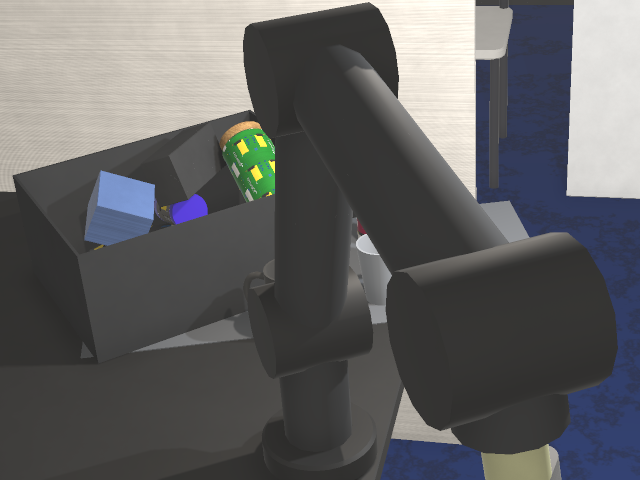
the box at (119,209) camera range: 161 cm
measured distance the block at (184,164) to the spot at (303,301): 55 cm
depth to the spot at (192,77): 230 cm
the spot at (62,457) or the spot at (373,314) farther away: the spot at (373,314)
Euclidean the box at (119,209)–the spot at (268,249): 22 cm
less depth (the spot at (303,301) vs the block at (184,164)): the spot at (303,301)
